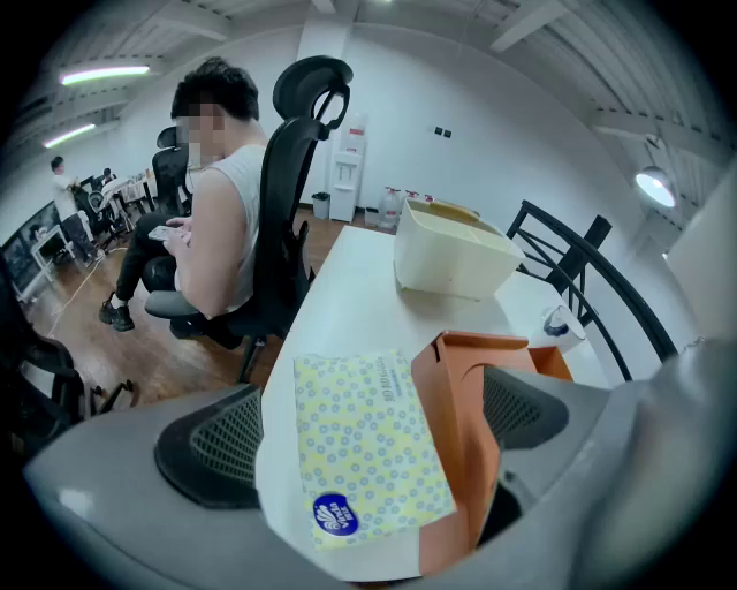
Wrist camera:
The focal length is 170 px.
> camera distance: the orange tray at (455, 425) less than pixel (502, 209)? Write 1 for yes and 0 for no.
1
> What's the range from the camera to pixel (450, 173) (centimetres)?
~159.9 cm.
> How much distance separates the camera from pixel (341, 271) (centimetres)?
~30.7 cm.
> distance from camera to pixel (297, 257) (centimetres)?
~50.3 cm.
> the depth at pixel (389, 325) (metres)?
~0.246 m.
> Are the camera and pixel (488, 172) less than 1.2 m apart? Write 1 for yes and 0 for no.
0
